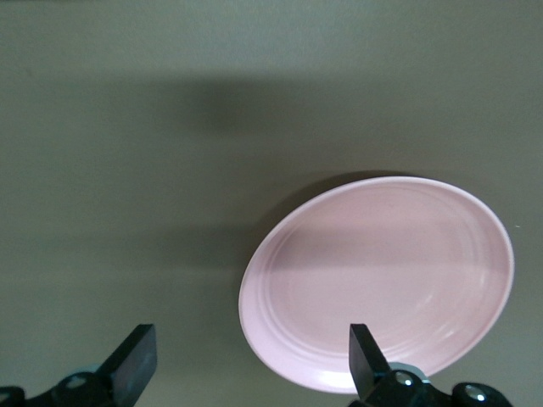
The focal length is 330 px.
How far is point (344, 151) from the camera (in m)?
0.213
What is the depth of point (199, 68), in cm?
18.6
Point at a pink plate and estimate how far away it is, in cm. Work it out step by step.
Position in the image: (404, 256)
Edge pixels: (240, 314), (512, 250)
Apparent span = sqrt((512 - 240)^2 + (314 - 250)^2) = 279 px
Real span: about 19.6 cm
Depth = focal length * real span / apparent span = 330 * 19.6 / 279 = 23.2 cm
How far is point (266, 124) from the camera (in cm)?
20.2
